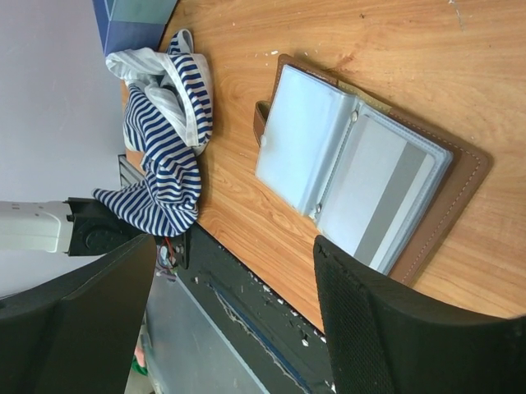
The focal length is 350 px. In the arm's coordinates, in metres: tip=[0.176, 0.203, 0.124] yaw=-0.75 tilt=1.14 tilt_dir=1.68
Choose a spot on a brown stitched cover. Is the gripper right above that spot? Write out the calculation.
Brown stitched cover: pixel (472, 162)
Spot straight below the gripper: (385, 208)
Offset right in the image: about 0.038 m
Offset up in the image: about 0.031 m
Image right, in the arm's axes = (cos(yaw), sin(yaw)) = (cos(-0.75), sin(-0.75)) = (0.732, -0.682)
Image up, in the arm's axes = (-sin(yaw), cos(yaw)) = (0.682, 0.732)
Move = offset right * image right + offset up * image up = 0.038 * (0.732, -0.682) + 0.031 * (0.682, 0.732) = (0.049, -0.003) m
Goal = tip + move = (0.176, 0.203) + (0.049, -0.003) = (0.225, 0.200) m
Length of the move = sqrt(0.049^2 + (-0.003)^2) = 0.049 m
Lined up (within 0.02 m)? 0.049 >= 0.02, so no
